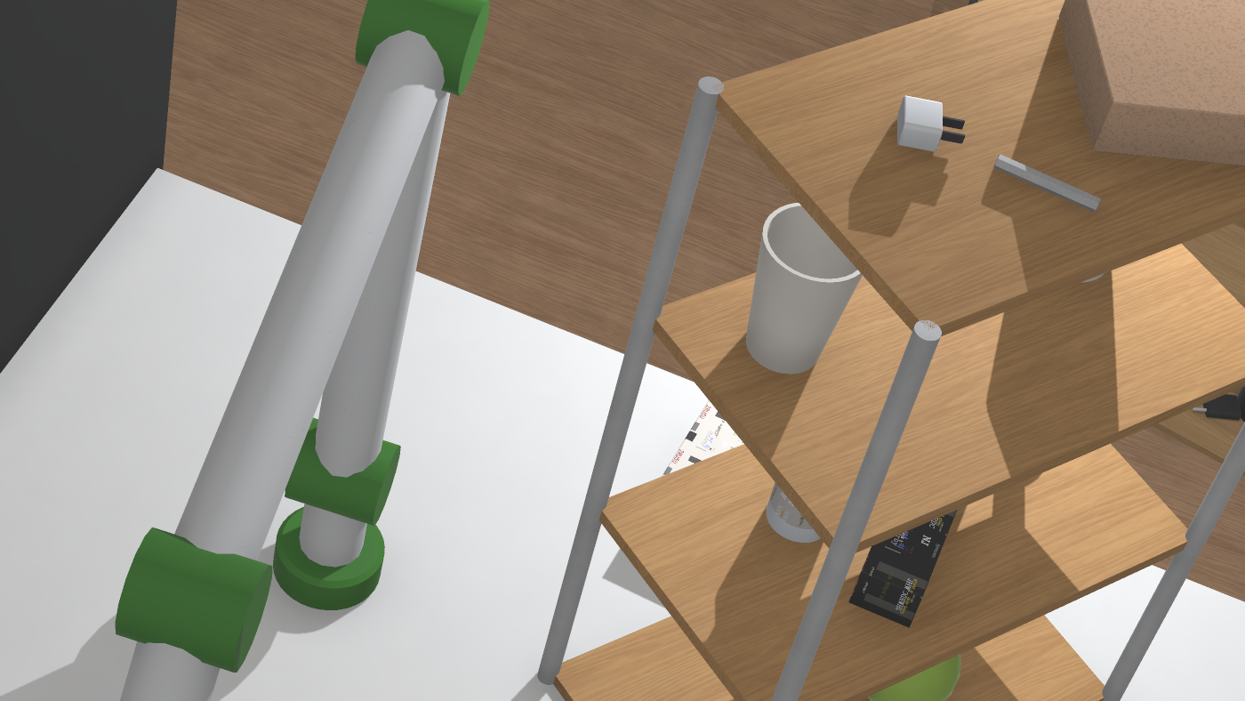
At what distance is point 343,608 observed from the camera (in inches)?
80.38

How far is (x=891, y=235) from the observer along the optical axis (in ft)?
5.09

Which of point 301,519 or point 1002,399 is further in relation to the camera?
point 301,519

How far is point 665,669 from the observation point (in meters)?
2.05

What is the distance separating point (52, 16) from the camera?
1952 millimetres

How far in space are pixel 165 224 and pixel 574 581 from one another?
0.56 meters

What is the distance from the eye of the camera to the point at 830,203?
1.56m

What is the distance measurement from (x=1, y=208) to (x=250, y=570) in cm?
63.2

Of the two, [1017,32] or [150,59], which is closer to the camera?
[1017,32]

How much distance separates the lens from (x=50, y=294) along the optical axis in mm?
2184

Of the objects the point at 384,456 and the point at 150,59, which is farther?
the point at 150,59

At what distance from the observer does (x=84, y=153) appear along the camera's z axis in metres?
2.13

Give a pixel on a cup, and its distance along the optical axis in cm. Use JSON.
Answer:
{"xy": [797, 292], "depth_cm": 167.1}

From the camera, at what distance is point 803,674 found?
172.5cm

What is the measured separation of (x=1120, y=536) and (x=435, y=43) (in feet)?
2.11

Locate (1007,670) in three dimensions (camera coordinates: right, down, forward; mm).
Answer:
(299, 248, 2111)

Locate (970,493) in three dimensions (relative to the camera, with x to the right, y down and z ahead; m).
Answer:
(0.217, 0.089, 1.695)

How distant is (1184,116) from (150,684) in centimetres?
68.6
